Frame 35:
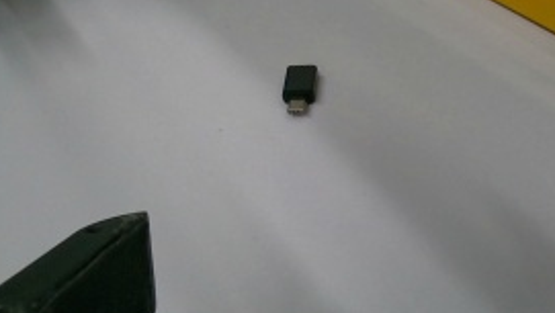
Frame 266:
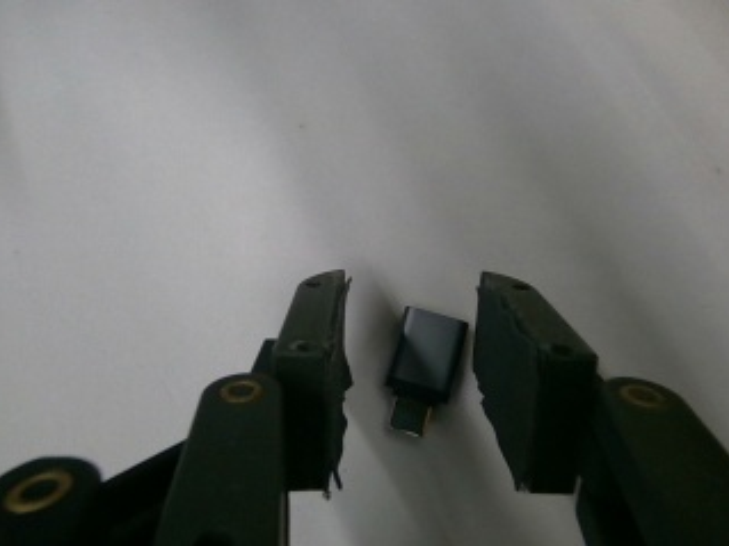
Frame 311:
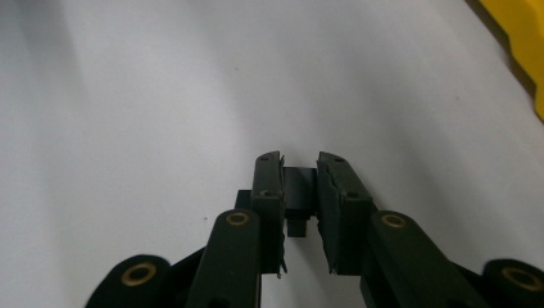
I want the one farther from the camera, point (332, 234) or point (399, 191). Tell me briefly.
point (399, 191)

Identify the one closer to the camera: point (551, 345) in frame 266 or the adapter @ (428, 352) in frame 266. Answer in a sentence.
Point (551, 345) in frame 266 is nearer the lens.

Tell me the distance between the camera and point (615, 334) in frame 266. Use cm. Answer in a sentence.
It's roughly 11.4 centimeters from the lens.

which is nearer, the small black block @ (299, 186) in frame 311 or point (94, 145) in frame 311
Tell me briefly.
The small black block @ (299, 186) in frame 311, it seems.

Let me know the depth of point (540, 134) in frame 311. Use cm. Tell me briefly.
Approximately 12.3 centimeters.

